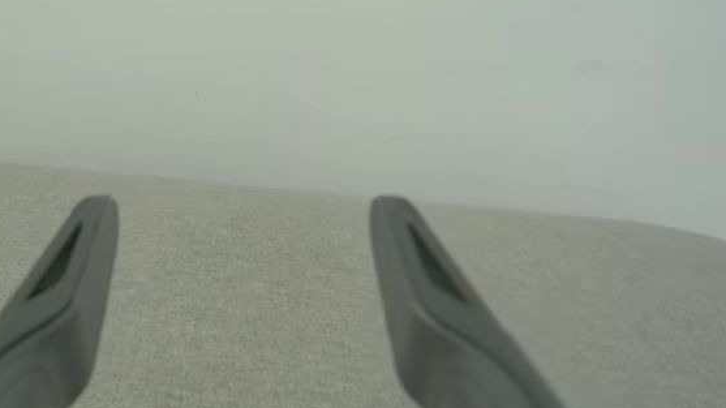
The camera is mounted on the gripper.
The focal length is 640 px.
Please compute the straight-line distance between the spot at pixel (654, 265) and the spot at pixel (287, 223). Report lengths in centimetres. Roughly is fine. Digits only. 25
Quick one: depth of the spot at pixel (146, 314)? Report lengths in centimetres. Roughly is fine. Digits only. 33
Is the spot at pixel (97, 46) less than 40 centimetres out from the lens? no
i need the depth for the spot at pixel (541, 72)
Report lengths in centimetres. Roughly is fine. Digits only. 62
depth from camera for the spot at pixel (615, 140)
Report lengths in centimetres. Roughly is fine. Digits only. 66
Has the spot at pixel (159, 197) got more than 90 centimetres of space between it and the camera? no
